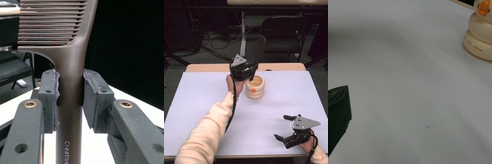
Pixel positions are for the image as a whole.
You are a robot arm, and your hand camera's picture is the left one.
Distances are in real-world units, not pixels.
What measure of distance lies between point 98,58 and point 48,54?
1.080 m

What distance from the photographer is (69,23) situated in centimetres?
9.4

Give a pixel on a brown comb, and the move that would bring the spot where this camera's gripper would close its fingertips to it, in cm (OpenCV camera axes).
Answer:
(65, 51), offset (-0.4, -2.6, -1.8)

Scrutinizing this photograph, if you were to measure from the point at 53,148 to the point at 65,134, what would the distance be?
20.4 centimetres

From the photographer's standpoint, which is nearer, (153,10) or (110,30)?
(153,10)

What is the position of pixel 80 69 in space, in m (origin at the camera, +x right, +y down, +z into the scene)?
(-0.001, -0.009, 0.101)

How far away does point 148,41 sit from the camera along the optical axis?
0.920 meters

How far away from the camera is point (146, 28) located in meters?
0.901

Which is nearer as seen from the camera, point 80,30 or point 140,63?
point 80,30

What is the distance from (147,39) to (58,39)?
3.074 ft

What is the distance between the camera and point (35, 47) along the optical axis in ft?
0.309

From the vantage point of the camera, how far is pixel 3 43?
775 millimetres

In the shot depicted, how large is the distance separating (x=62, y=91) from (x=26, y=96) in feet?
1.164

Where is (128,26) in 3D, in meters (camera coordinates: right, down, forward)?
(0.279, -0.335, 0.951)

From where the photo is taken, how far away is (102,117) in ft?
0.279

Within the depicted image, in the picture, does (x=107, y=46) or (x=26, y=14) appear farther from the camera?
(x=107, y=46)

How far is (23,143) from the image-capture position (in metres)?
0.049

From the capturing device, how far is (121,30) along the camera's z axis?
3.224 ft
